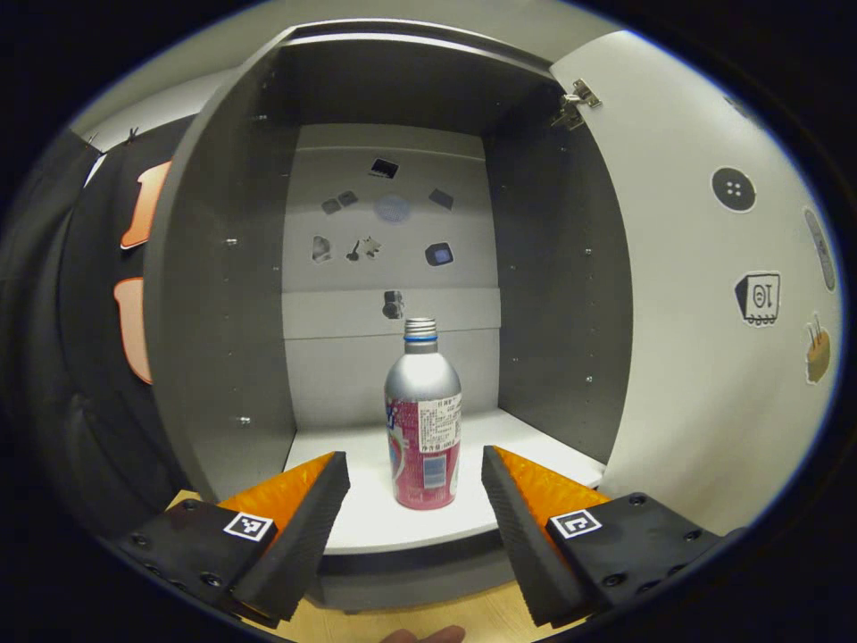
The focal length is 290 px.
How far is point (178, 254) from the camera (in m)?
0.12
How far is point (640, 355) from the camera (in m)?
0.20
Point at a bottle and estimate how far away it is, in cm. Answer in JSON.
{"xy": [424, 385], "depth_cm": 20.7}
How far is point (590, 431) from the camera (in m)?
0.27
